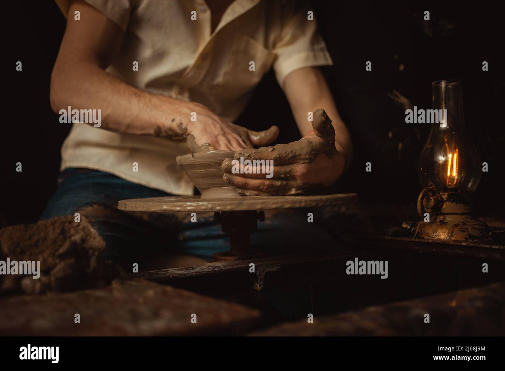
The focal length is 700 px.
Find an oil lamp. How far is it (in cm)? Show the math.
Location: (449, 174)
Edges: (447, 80), (449, 240)
Span in the image = √((449 - 447)² + (240 - 80)²) = 160 px
Actual span ≈ 27.8 cm
Distance = focal length · actual span / span in the image = 700 · 27.8 / 160 = 121.6 cm
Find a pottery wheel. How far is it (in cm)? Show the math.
Location: (232, 203)
Edges: (119, 205), (356, 199)
Span in the image = √((356 - 119)² + (205 - 199)²) = 237 px
Actual span ≈ 33.1 cm
Distance = focal length · actual span / span in the image = 700 · 33.1 / 237 = 97.8 cm
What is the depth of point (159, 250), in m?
1.34
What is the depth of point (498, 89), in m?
1.38
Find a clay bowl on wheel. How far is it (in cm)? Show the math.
Location: (208, 173)
Edges: (189, 154), (232, 196)
Span in the image = √((232 - 189)² + (196 - 154)²) = 60 px
Actual span ≈ 9.5 cm
Distance = focal length · actual span / span in the image = 700 · 9.5 / 60 = 110.8 cm
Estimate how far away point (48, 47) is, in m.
1.64
